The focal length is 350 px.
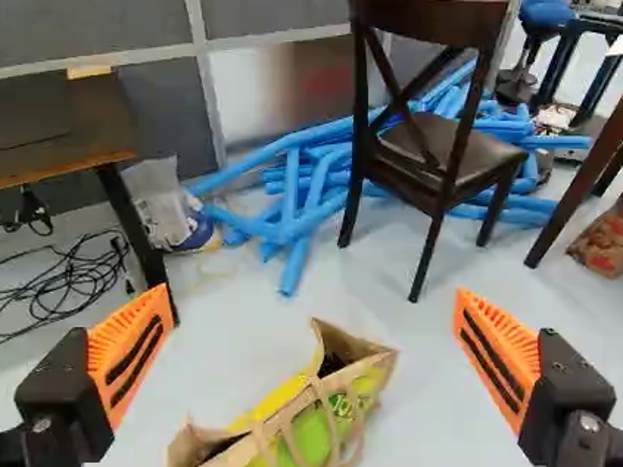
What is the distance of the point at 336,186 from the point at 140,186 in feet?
2.56

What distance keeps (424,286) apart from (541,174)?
3.099 ft

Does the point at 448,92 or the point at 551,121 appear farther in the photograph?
the point at 551,121

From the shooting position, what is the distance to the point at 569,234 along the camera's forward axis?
149.8cm

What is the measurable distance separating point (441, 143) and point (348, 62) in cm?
74.4

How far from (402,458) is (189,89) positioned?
1395 mm

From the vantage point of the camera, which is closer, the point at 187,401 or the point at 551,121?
the point at 187,401

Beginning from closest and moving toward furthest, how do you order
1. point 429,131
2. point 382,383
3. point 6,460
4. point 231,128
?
point 6,460
point 382,383
point 429,131
point 231,128

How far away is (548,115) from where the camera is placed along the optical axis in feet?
6.78

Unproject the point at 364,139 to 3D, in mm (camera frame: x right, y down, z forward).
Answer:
(167, -298, 1099)

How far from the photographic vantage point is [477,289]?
4.206ft

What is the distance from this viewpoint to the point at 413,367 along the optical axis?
1.07 meters

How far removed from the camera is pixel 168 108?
1.33m

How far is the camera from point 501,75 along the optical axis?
270.3cm

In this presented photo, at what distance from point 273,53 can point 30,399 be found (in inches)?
60.17

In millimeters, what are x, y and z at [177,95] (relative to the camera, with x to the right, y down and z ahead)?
(-512, -529, 1323)

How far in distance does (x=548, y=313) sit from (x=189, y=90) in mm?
1540

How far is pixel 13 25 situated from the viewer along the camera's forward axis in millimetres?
989

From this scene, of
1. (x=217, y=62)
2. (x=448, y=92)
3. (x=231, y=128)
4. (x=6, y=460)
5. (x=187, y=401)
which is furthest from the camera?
(x=448, y=92)

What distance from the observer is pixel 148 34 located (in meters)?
1.16

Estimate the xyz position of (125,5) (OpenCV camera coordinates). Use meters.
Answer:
(-0.587, -0.722, 1.078)

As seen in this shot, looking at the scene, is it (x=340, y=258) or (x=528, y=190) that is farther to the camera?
(x=528, y=190)

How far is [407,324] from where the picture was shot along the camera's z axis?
1171mm
